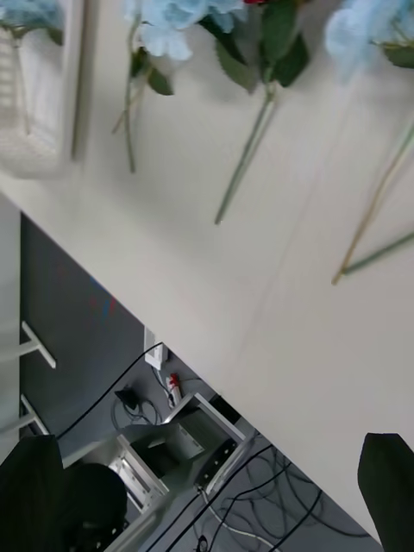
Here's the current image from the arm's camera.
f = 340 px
* **sensor-to-spot at (x=396, y=428) distance:** 37.5 centimeters
* **more remote of the spot at (x=22, y=305) and the spot at (x=62, y=44):** the spot at (x=22, y=305)
* **the spot at (x=253, y=128) z-depth:** 40.5 centimeters
* **distance from camera to the spot at (x=210, y=220):** 47.9 centimeters
* **further back: the spot at (x=363, y=124) or the spot at (x=154, y=105):** the spot at (x=154, y=105)
